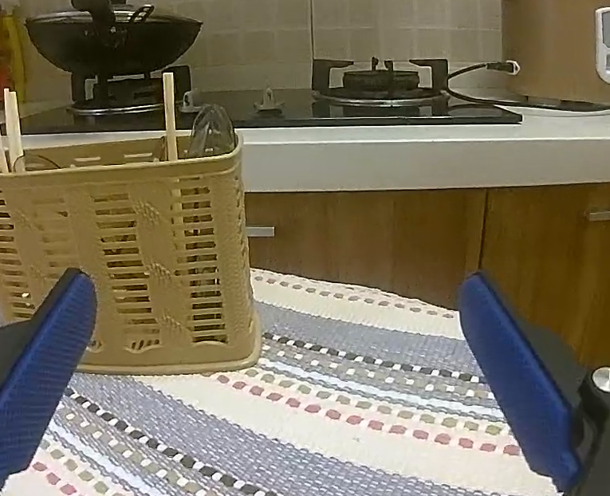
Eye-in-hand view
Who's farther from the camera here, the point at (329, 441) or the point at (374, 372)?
The point at (374, 372)
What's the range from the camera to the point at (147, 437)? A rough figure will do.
0.26 metres
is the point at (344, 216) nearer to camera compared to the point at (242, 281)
Nope
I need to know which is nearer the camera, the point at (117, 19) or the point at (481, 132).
The point at (481, 132)
